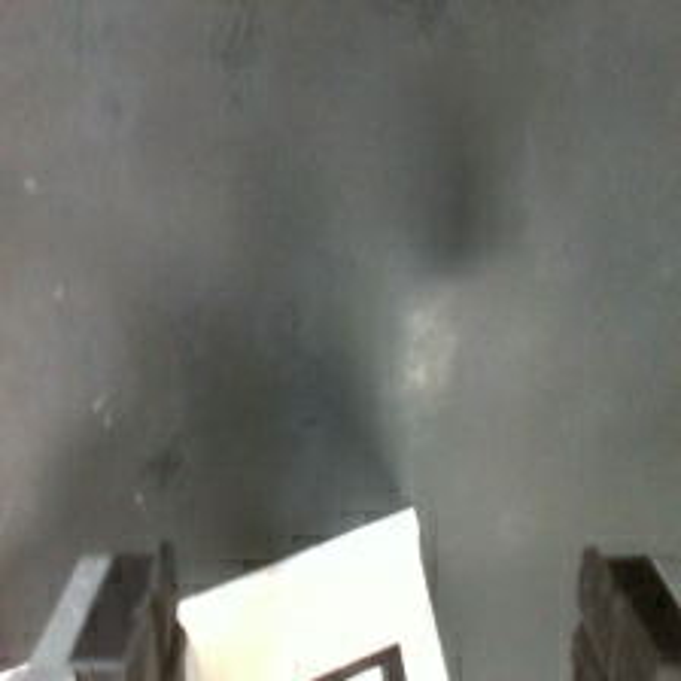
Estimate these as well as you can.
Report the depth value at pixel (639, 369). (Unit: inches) Close to 4.7 in.
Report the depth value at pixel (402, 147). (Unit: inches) Close to 3.8 in.
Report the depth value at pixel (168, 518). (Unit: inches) Close to 4.3 in.
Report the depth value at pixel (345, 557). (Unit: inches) Close to 4.6 in.
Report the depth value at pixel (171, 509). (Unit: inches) Close to 4.3 in.
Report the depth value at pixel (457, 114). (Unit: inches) Close to 3.8 in.
